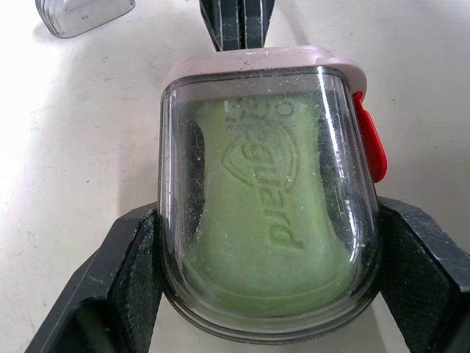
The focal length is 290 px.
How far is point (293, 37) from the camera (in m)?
0.175
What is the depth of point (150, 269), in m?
0.078
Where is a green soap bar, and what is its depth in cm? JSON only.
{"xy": [268, 257], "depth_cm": 7.2}
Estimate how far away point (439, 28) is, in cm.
16.6
